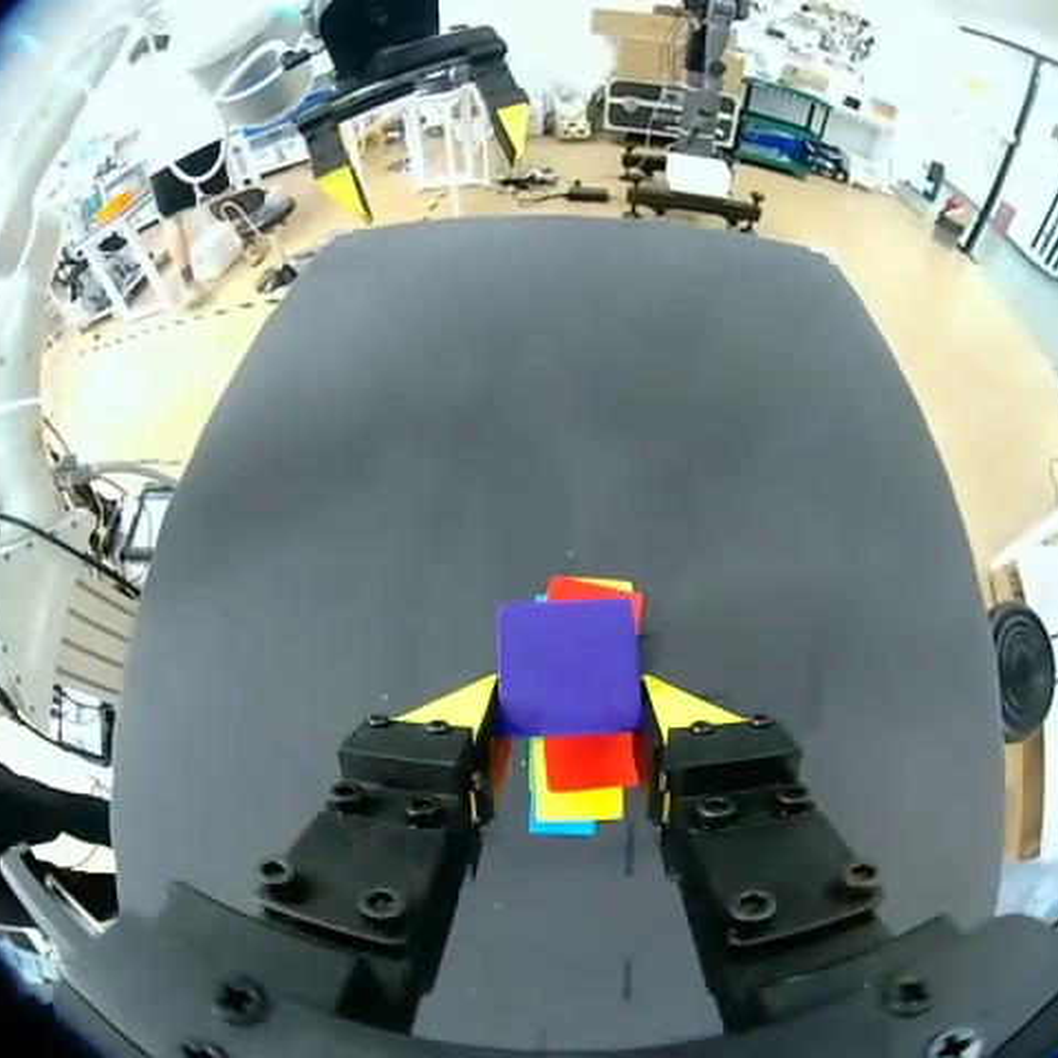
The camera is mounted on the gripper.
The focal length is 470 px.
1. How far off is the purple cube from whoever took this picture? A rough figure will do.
The depth is 9 centimeters.
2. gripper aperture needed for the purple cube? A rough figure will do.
Just about 3 centimeters.
